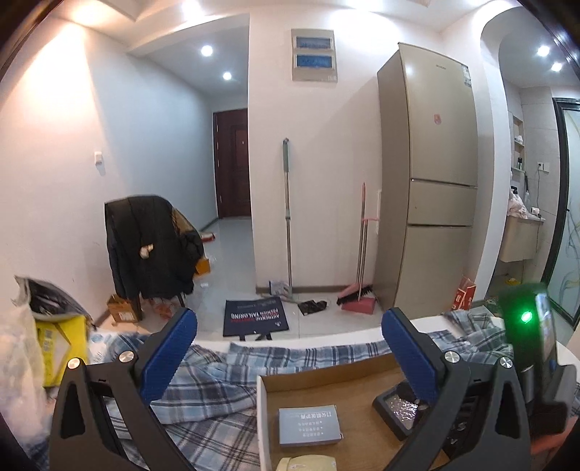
Input: What is the direct line distance between the black coat at (149, 246) and the spot at pixel (417, 158) (centimeters)? Digits only.
Output: 156.9
Input: Would you say the spot at pixel (417, 158) lies more than 210 centimeters from where the camera is?
Output: No
Input: What is the distance between the camera and the fridge at (431, 181) (centimeters)? Digits only.
Output: 99.4
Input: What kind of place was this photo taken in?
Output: It was taken indoors in a home with white walls and a tiled floor.
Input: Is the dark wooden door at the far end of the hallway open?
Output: No, it's closed
Input: Could you tell me how far apart the fridge at (431, 181) and the spot at (402, 413) really are (centimeters)? Digits only.
Output: 116.6
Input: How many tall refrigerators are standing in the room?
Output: Just one
